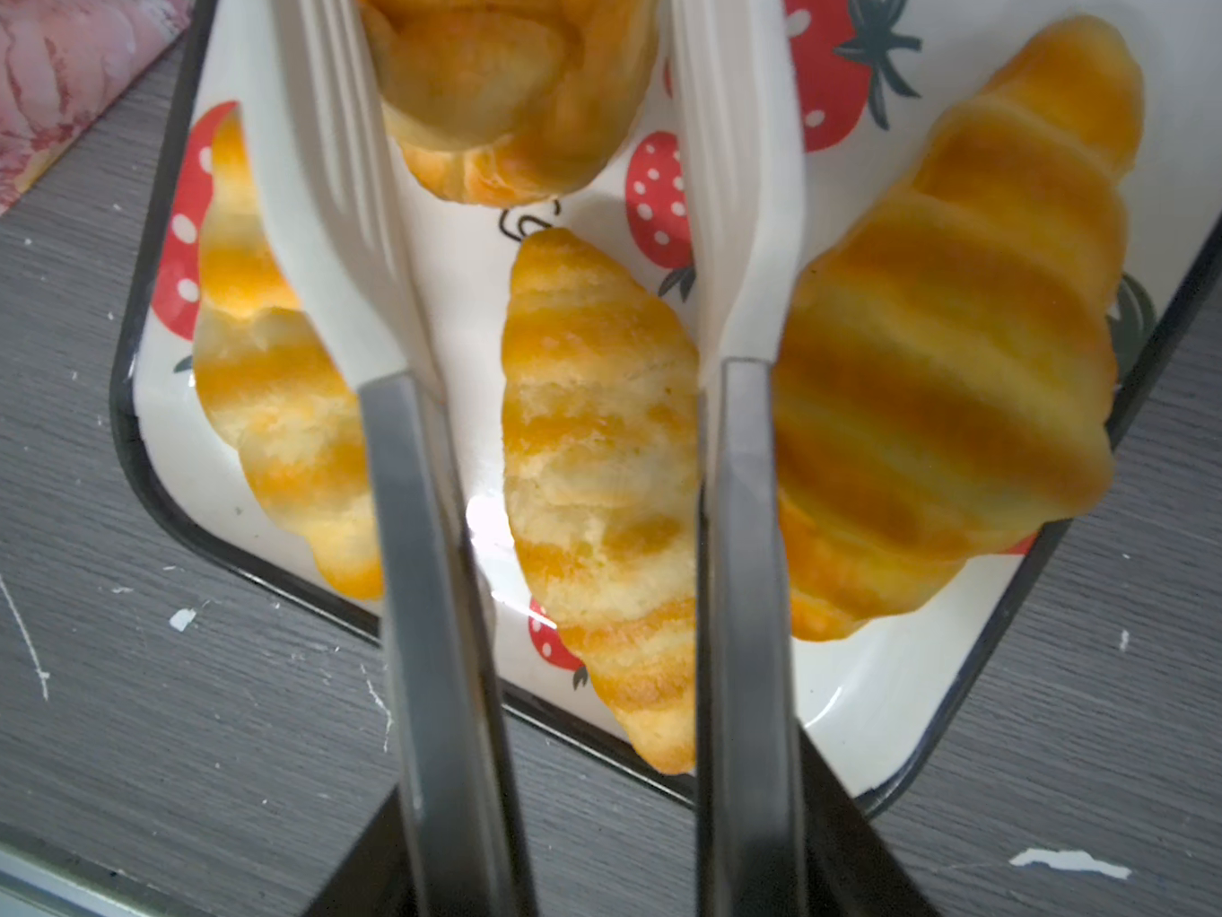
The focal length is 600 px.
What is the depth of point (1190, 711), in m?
0.18
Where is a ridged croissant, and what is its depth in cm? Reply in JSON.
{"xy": [277, 399], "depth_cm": 15.4}
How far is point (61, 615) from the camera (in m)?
0.23
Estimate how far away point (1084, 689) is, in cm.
18.1
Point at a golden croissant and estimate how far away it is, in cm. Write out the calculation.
Position in the image: (600, 362)
Endpoints: (599, 251), (602, 699)
Span in pixels = sqrt((602 - 599)^2 + (699 - 251)^2) = 448 px
True span: about 11.2 cm
Distance = focal length * true span / span in pixels = 600 * 11.2 / 448 = 15.0 cm
